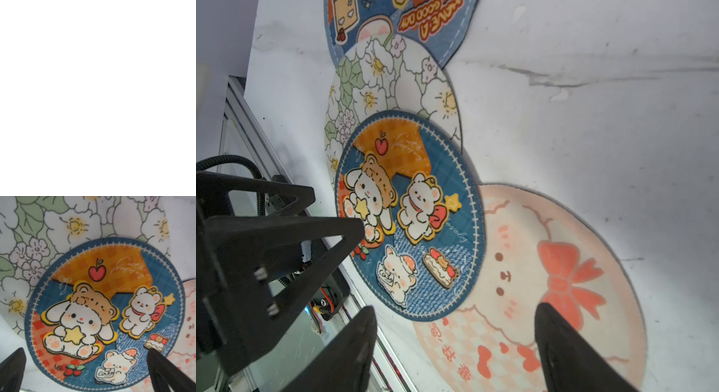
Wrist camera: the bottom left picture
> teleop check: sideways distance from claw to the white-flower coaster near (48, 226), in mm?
33 mm to the left
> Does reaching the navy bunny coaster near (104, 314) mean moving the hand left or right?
Right
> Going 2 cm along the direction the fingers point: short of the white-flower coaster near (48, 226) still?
Yep
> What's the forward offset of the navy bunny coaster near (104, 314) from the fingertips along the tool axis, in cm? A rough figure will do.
About 4 cm
